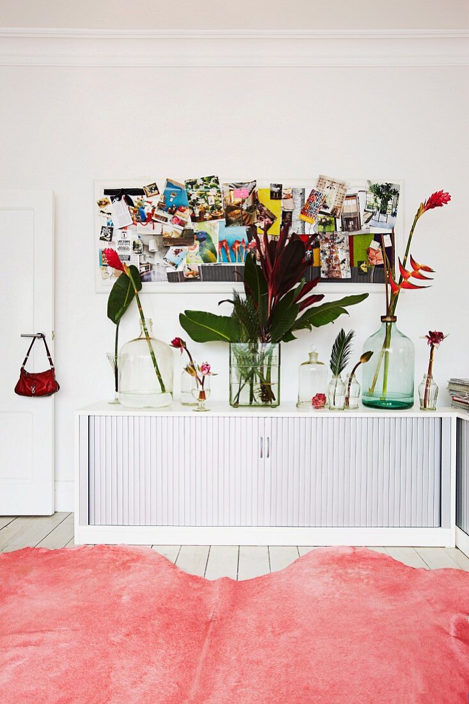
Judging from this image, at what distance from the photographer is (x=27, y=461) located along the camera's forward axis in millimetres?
3088

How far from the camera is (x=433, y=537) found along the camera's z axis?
2.60 metres

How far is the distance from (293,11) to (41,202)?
1703 mm

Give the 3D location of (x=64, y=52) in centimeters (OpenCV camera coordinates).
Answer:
(-97, -171, 311)

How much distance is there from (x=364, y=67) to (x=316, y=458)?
221 cm

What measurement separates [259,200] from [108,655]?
2345 mm

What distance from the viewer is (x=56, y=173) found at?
3.15 meters

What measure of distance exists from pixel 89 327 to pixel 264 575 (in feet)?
5.55

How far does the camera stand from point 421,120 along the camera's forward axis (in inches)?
122

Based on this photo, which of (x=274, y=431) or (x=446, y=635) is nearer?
(x=446, y=635)

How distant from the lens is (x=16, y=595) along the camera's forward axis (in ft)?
6.53

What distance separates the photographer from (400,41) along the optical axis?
3.07 metres

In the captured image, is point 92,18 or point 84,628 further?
point 92,18

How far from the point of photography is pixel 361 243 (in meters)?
3.07

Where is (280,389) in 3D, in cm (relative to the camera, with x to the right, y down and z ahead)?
(25, 20, 292)

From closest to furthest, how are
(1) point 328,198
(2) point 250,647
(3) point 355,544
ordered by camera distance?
1. (2) point 250,647
2. (3) point 355,544
3. (1) point 328,198

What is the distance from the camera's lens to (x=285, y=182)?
308 cm

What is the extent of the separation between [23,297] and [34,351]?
0.31 meters

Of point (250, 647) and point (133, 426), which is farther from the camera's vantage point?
point (133, 426)

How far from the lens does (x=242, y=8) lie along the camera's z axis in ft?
9.30

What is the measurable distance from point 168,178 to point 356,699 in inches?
103

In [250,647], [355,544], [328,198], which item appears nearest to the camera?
[250,647]

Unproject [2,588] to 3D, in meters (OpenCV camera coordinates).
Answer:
(-0.87, 0.89, 2.05)
